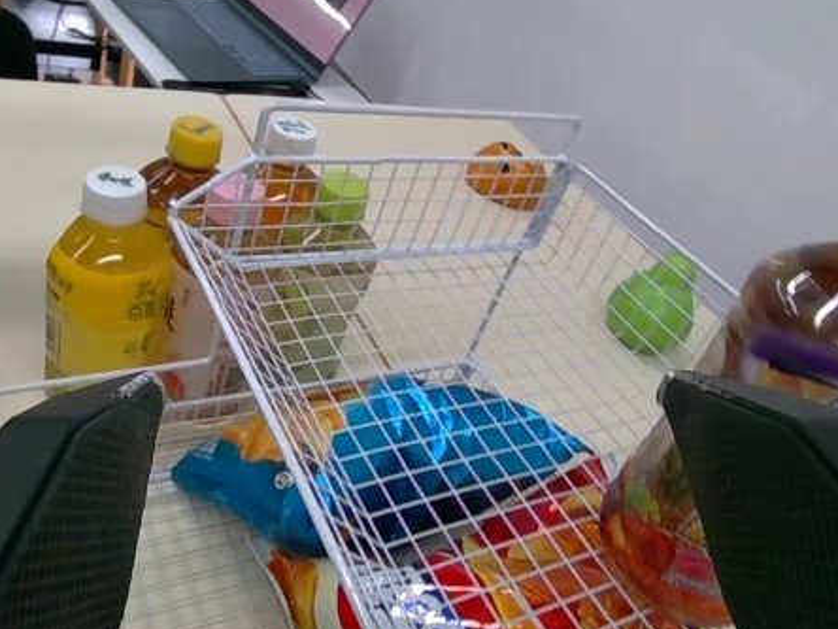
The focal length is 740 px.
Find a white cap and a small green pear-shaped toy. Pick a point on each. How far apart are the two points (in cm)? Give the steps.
White cap: pixel (114, 191), depth ≈ 33.5 cm
Small green pear-shaped toy: pixel (650, 308), depth ≈ 55.9 cm
Difference across the image ≈ 33.4 cm
Depth difference = 55.9 - 33.5 = 22.4 cm
Total distance = √(difference across the image² + depth difference²) = √(33.4² + 22.4²) = 40.2 cm
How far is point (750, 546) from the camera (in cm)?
8.2
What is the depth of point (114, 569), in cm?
8.4
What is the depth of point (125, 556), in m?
0.088
